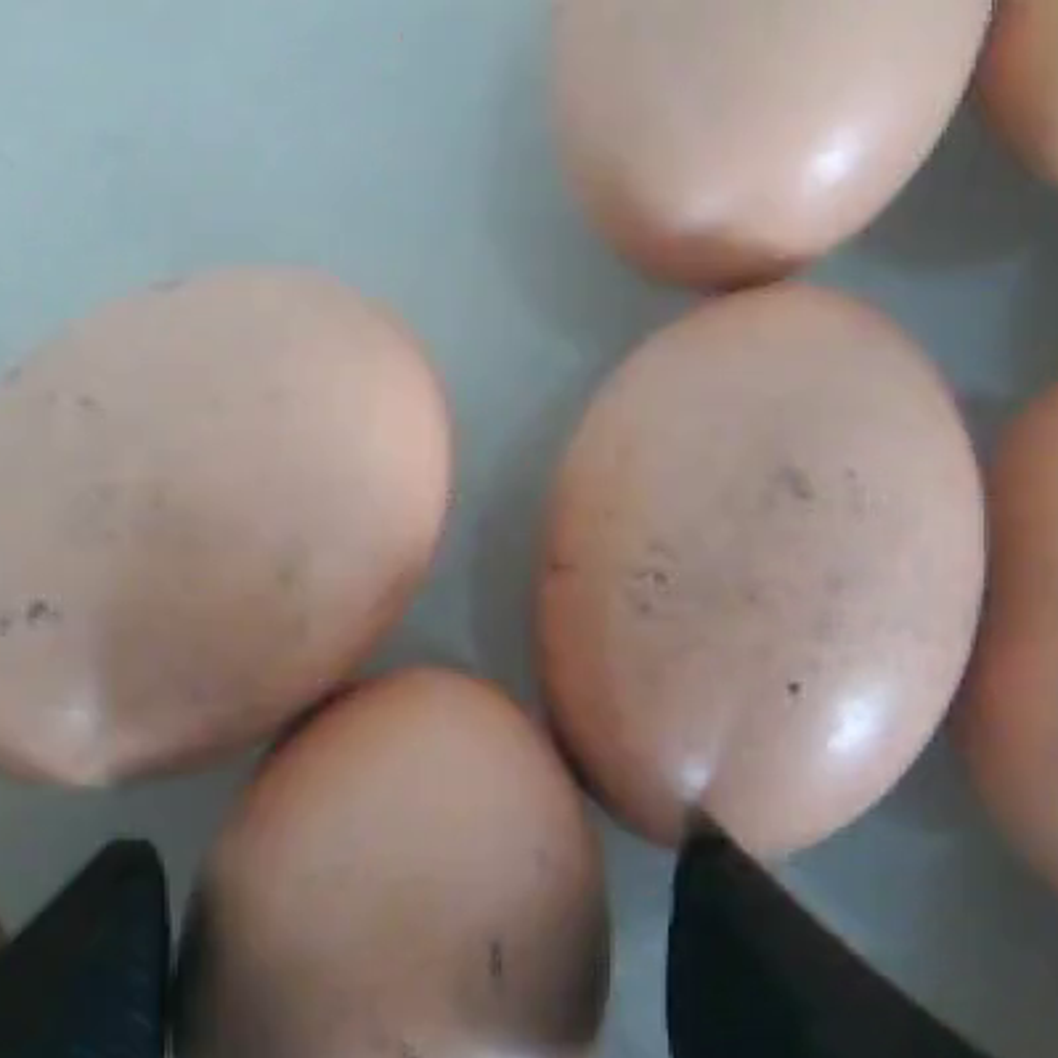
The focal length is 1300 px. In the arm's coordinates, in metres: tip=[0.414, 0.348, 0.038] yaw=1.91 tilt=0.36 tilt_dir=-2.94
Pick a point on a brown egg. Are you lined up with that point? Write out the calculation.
Brown egg: pixel (176, 529)
Going straight down, the gripper lands at: (435, 930)
Error right in the picture: about -0.022 m
Error up in the picture: about 0.035 m
Picture right, in the arm's axes = (cos(yaw), sin(yaw)) = (cos(1.91), sin(1.91)) = (-0.333, 0.943)
Picture up, in the arm's axes = (-sin(yaw), cos(yaw)) = (-0.943, -0.333)
Move = error right * picture right + error up * picture up = -0.022 * (-0.333, 0.943) + 0.035 * (-0.943, -0.333) = (-0.026, -0.032) m
New position = tip + move = (0.414, 0.348) + (-0.026, -0.032) = (0.388, 0.316) m
Length of the move = sqrt((-0.026)^2 + (-0.032)^2) = 0.041 m
Lined up (within 0.02 m)? 0.041 >= 0.02, so no
